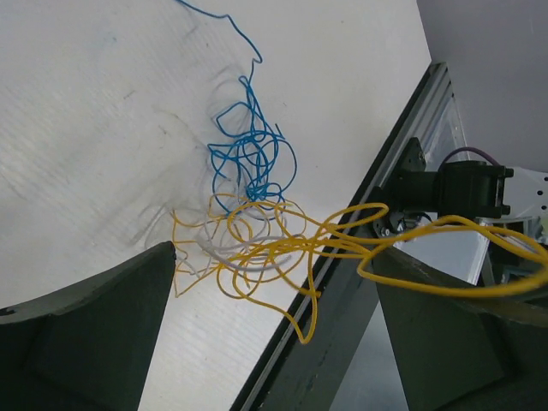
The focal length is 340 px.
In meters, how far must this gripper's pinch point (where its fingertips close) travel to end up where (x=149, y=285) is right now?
0.054

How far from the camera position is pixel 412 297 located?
0.346 ft

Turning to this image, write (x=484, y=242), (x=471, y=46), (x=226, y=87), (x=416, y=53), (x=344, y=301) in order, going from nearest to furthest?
(x=226, y=87) < (x=344, y=301) < (x=416, y=53) < (x=471, y=46) < (x=484, y=242)

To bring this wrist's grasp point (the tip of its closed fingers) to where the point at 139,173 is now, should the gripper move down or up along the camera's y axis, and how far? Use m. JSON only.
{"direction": "up", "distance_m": 0.045}

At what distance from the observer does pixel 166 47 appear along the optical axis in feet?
0.835

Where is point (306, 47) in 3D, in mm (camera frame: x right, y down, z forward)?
(33, -180, 367)

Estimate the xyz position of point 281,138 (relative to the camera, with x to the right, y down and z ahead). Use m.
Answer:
(0.005, -0.075, 0.349)

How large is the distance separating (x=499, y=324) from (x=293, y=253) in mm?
315

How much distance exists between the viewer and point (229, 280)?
31.4cm

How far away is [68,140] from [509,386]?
9.63 inches

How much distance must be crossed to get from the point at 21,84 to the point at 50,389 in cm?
19.5

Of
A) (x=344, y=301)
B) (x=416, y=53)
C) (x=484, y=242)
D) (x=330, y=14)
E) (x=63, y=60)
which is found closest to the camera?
(x=63, y=60)

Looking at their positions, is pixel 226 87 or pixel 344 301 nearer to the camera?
pixel 226 87

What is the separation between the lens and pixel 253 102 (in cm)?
32.0

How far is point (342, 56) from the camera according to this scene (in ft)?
1.362

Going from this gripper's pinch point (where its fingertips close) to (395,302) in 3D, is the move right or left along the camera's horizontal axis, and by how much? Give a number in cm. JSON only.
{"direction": "right", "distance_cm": 4.5}

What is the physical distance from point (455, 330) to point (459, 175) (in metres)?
0.418

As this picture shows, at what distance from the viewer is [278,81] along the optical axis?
0.341 meters

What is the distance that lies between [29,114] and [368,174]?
1.308 ft

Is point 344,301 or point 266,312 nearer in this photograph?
point 266,312

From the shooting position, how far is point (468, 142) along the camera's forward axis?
2.500ft

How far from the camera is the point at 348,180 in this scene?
17.53 inches

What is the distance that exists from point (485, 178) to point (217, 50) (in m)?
0.358

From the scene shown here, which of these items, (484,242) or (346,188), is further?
(484,242)

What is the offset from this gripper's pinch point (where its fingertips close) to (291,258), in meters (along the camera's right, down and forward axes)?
(0.019, 0.035, 0.225)

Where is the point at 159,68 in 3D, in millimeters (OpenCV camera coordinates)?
(-88, -108, 252)

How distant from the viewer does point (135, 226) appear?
0.812ft
